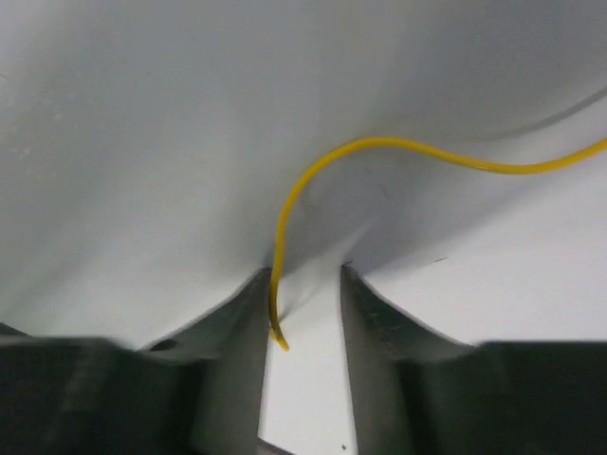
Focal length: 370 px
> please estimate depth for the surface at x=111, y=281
Roughly 16.0 centimeters from the viewpoint.
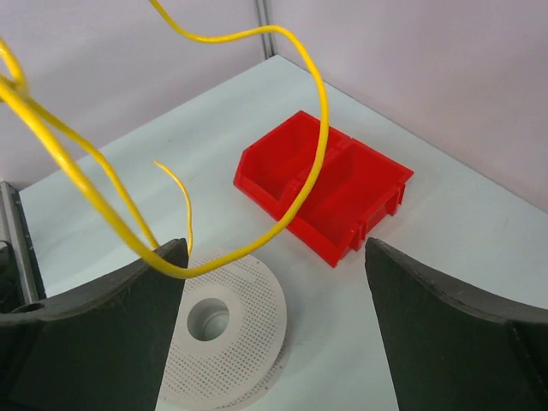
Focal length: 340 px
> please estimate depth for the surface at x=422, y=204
Roughly 55.3 centimeters from the viewpoint.
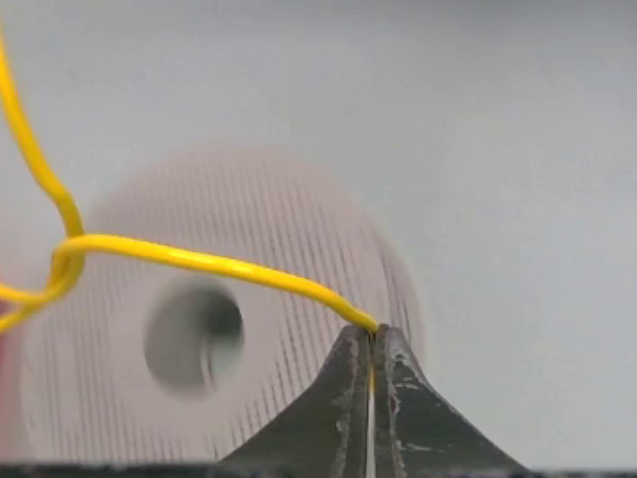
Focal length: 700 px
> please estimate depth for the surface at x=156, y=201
Roughly 36.7 centimeters from the viewpoint.
